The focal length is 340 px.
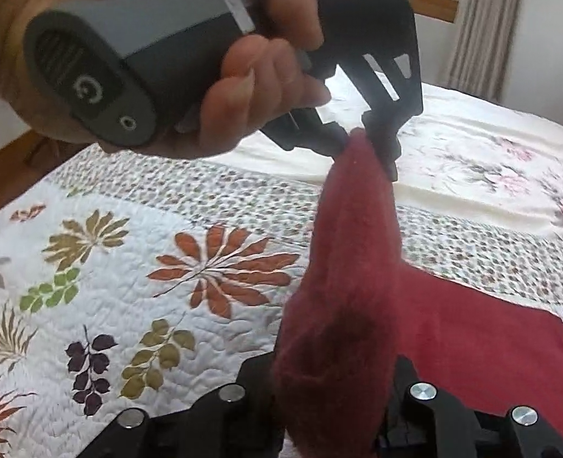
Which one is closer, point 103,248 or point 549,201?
point 103,248

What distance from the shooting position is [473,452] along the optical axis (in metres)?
0.051

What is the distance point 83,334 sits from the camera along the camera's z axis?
0.292 m

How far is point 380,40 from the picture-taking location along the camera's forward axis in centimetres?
15.6

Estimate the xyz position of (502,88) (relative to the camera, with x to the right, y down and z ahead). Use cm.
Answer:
(110.7, -75.0, 136.3)

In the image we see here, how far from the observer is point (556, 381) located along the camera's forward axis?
248 mm

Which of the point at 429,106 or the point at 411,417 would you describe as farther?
the point at 429,106

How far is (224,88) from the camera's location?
98 mm

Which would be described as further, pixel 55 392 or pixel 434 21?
pixel 434 21

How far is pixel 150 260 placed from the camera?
1.268 ft

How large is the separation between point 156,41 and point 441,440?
0.120 m

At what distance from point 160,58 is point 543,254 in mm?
601

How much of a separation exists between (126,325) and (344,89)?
3.016 ft

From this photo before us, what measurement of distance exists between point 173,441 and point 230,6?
0.449 ft

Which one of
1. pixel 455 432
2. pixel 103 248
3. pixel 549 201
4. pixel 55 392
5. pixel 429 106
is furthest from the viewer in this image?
pixel 429 106

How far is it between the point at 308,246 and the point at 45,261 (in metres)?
0.352

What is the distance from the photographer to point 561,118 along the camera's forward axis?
1.288 m

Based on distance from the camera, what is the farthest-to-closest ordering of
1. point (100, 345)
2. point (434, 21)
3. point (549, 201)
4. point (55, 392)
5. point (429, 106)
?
point (434, 21) → point (429, 106) → point (549, 201) → point (100, 345) → point (55, 392)

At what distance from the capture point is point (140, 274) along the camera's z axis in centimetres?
36.7

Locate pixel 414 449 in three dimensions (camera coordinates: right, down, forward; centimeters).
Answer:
(3.0, 5.2, 6.2)

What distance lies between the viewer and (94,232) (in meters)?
0.416

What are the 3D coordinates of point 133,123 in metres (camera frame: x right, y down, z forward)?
(-0.043, -0.030, 0.088)

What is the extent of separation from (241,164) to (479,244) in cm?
42.7
